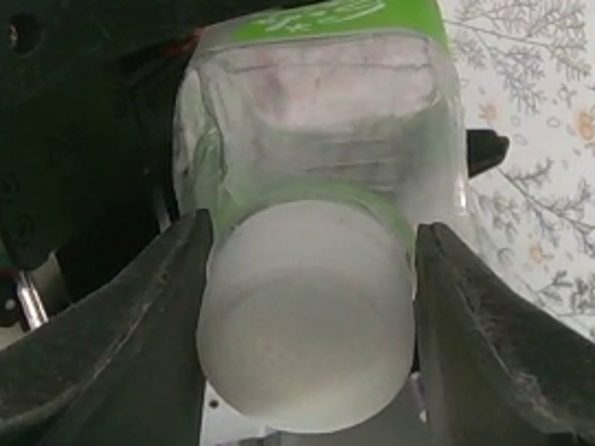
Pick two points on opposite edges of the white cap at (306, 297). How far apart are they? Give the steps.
Actual span ≈ 3.5 cm
Edge pixels: (306, 201), (306, 431)
Span in pixels = 431 − 201 = 230 px
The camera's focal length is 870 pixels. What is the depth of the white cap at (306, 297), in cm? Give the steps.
Depth = focal length × actual span ÷ span in pixels = 870 × 3.5 ÷ 230 = 13.2 cm
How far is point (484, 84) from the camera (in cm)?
52.6
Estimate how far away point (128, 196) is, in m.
0.211
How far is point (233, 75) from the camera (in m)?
0.171
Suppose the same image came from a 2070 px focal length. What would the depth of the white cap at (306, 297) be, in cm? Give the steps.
Depth = focal length × actual span ÷ span in pixels = 2070 × 3.5 ÷ 230 = 31.5 cm
